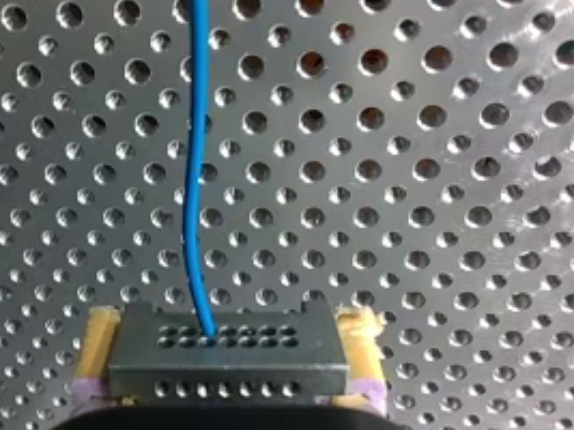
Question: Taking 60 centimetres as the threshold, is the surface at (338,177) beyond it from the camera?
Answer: No

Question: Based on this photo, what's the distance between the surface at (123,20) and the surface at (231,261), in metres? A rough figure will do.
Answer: Roughly 0.10 metres in a straight line.

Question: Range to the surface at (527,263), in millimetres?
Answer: Somewhere near 261 millimetres.

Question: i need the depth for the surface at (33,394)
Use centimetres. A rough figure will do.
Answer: Depth: 32 centimetres.

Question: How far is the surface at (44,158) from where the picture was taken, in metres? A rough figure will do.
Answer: The depth is 0.24 metres.

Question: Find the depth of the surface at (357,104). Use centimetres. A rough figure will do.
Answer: It's about 23 centimetres away.

